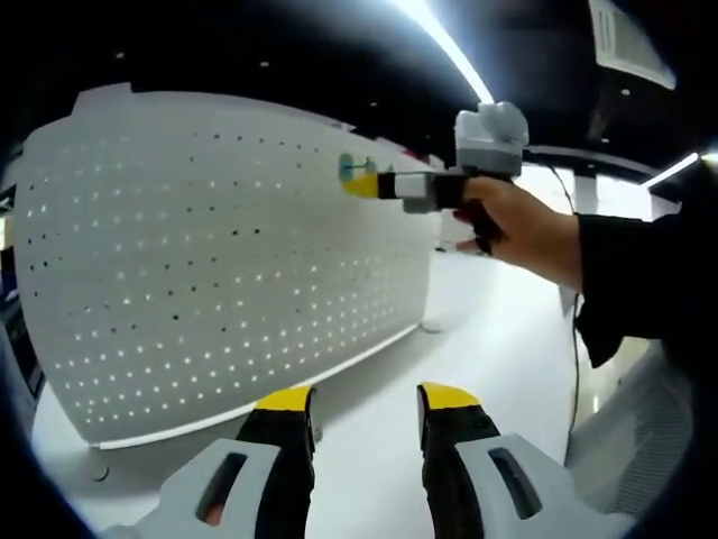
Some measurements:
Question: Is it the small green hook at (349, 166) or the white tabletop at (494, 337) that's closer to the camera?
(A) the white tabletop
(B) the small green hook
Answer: B

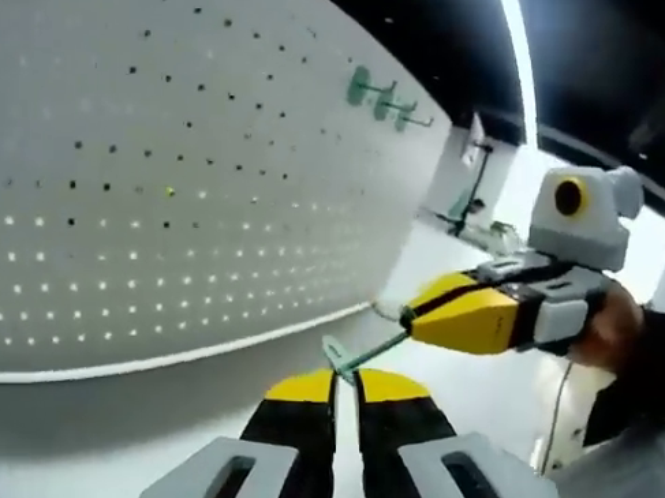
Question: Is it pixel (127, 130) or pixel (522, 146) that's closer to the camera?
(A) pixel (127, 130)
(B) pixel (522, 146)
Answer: A

